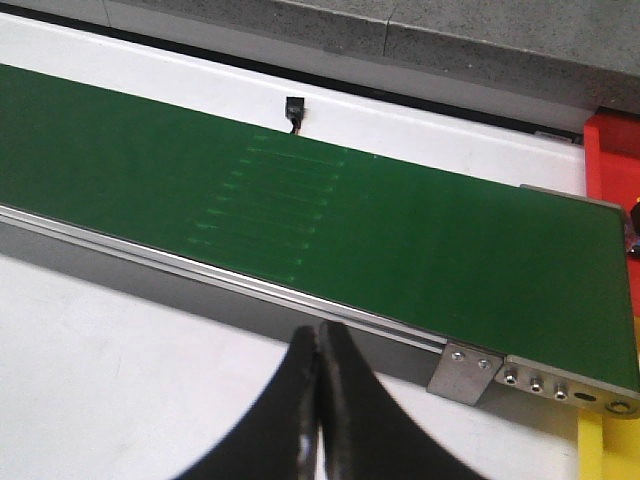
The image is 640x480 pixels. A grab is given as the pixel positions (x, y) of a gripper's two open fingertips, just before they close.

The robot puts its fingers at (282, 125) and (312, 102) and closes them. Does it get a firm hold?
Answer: No

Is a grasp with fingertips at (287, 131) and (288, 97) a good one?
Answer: No

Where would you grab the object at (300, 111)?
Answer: [[276, 114], [313, 114]]

